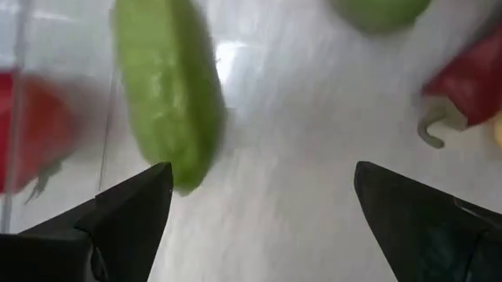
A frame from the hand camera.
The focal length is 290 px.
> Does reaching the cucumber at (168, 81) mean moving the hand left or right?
left
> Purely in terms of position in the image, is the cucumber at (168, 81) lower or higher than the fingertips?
Higher.
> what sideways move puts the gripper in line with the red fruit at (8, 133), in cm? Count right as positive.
-13.2
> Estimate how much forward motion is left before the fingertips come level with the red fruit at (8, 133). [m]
0.042
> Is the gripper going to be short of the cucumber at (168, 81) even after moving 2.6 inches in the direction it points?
No.
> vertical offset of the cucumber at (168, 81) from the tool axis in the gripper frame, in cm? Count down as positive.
-2.7
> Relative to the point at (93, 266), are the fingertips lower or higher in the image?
Higher.
